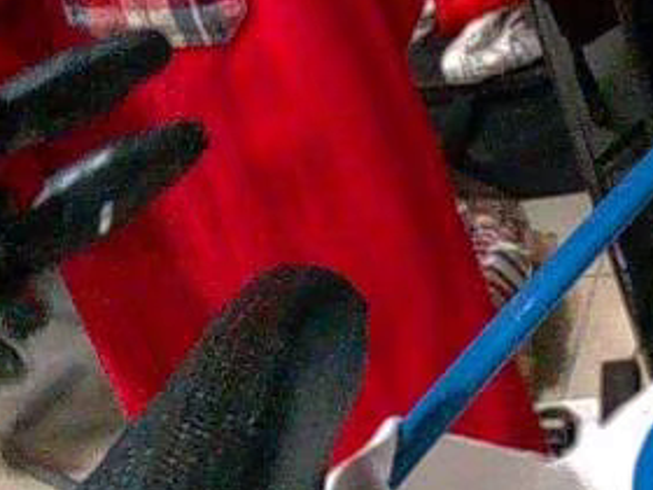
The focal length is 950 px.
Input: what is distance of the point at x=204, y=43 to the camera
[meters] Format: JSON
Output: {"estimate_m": 0.455}
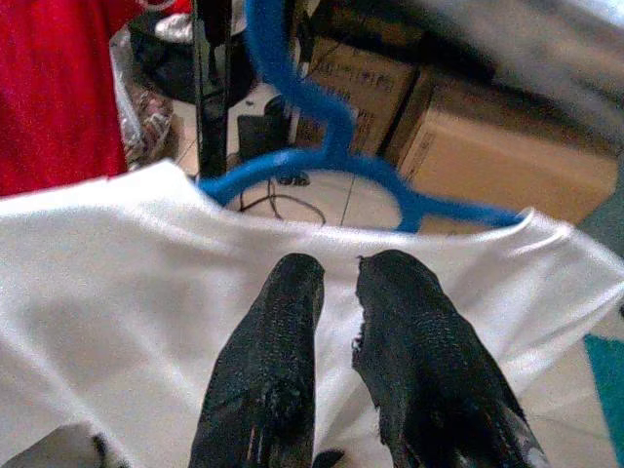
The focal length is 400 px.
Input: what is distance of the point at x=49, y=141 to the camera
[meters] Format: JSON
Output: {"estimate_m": 0.576}
